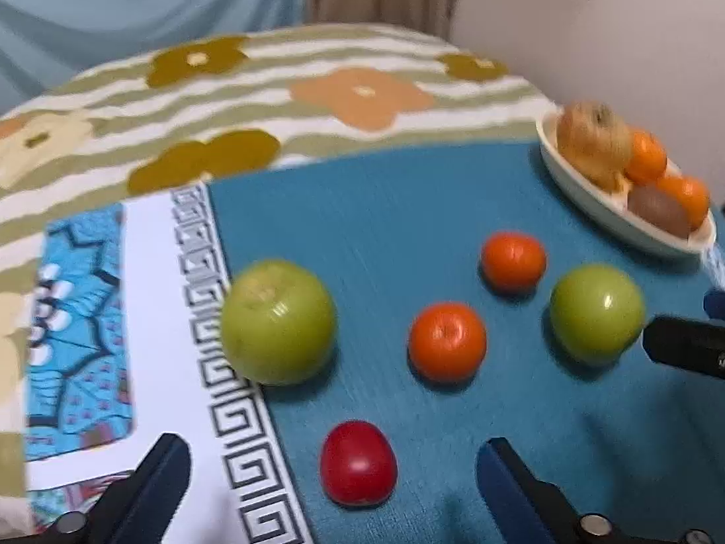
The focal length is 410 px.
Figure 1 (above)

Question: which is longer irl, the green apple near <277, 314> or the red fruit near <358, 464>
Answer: the green apple

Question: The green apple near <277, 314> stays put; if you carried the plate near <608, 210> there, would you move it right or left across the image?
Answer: left

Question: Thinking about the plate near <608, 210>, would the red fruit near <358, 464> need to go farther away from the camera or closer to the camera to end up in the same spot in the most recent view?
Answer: farther

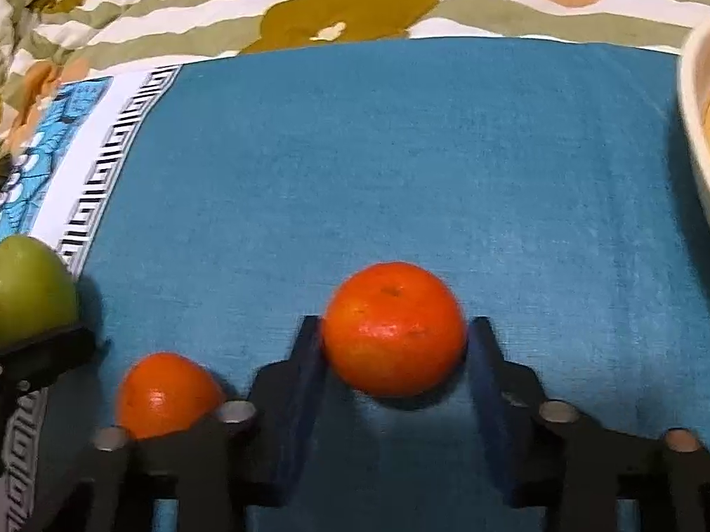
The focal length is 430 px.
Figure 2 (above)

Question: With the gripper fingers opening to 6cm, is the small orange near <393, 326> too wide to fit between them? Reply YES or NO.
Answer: NO

